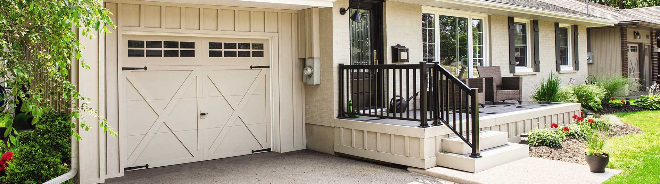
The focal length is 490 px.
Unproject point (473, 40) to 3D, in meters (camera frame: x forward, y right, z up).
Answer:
(10.12, 3.00, 1.08)

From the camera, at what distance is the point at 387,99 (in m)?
6.57

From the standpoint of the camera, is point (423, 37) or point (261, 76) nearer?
point (261, 76)

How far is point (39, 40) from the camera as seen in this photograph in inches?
158

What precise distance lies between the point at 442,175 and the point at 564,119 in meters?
4.48

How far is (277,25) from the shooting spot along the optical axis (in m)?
7.48

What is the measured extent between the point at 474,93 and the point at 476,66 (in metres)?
4.55

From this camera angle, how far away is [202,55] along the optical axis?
6.86 metres

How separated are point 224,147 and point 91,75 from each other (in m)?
2.39

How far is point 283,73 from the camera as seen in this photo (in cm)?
755

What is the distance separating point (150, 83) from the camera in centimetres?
645

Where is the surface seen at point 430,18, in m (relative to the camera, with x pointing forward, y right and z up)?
(9.17, 1.90, 1.39)

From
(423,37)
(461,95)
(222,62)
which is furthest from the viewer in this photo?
(423,37)

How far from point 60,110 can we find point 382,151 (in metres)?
3.92

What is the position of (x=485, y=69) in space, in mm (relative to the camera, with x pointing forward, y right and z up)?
(9797, 3134, 452)

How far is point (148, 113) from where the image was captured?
6445mm

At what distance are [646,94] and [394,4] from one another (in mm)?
11722

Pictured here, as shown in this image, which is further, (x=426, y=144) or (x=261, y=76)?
(x=261, y=76)

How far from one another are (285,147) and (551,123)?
188 inches

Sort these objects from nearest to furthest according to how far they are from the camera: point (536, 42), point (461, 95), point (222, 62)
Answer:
point (461, 95)
point (222, 62)
point (536, 42)

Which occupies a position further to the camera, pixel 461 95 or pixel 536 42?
pixel 536 42

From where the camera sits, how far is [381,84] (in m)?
6.86

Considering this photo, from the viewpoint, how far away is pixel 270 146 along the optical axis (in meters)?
7.66
